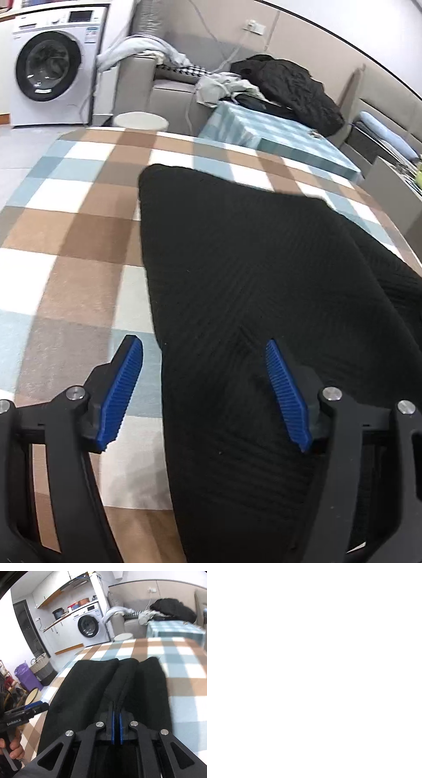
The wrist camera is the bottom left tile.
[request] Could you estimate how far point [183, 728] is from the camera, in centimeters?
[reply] That's 11.6 cm.
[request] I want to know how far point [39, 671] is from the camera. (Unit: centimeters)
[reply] I'd say 130.2 cm.
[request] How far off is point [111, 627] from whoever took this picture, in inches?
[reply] Looks like 65.2 in.
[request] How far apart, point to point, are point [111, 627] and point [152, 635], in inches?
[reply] The distance is about 38.6 in.
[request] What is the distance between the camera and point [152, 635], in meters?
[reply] 0.876 m or so.
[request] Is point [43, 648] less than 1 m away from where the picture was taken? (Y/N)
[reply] N.
